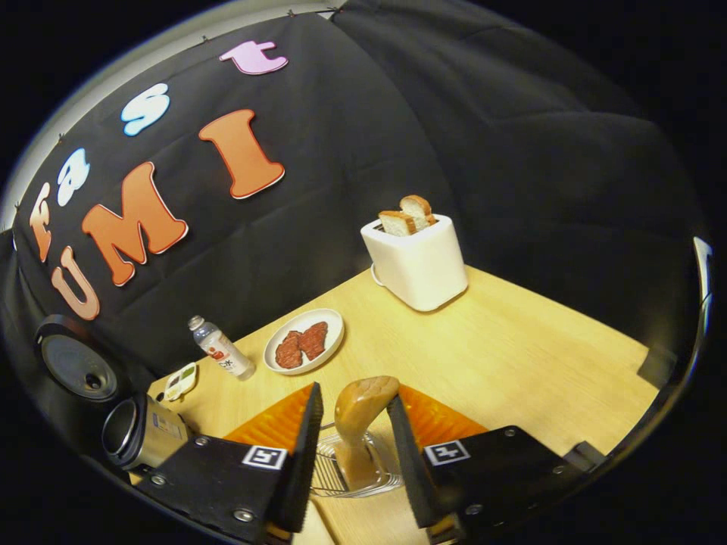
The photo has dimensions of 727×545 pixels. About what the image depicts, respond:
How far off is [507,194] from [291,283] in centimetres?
67.6

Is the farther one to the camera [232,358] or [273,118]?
[273,118]

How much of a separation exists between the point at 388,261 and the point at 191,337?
681mm

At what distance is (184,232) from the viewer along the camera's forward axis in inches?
20.71

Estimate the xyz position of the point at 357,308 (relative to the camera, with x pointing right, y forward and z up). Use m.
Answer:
(-0.014, 0.534, -0.090)

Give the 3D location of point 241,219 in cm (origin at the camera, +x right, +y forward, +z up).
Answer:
(-32.4, 58.0, 16.4)

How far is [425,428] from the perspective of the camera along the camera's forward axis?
0.087 metres

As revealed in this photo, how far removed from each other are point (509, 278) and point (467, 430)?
0.757 m

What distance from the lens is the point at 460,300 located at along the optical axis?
409mm

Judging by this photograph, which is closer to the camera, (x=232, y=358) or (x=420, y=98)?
(x=232, y=358)

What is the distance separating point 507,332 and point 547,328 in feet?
0.203

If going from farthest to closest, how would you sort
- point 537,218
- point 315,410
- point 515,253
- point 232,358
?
point 515,253, point 537,218, point 232,358, point 315,410

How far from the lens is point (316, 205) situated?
637 millimetres

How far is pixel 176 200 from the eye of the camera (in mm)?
489

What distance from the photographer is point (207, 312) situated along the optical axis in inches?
24.23

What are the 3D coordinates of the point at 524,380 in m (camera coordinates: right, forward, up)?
(0.193, 0.215, -0.141)

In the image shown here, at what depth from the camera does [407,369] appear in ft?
1.054

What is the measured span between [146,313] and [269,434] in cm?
79.6

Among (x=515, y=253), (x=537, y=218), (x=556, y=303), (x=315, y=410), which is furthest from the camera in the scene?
(x=515, y=253)

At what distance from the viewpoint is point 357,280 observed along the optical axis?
0.668 m

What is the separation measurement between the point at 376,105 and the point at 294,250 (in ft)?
1.863

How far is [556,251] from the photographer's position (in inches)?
19.86
